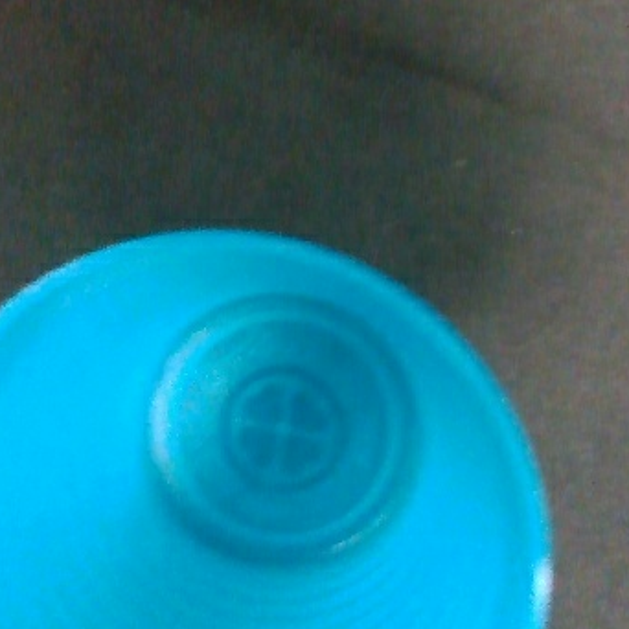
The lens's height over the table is 8.5 inches.
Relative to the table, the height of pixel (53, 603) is 2.3 inches.
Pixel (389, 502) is 0.0 inches above the table.
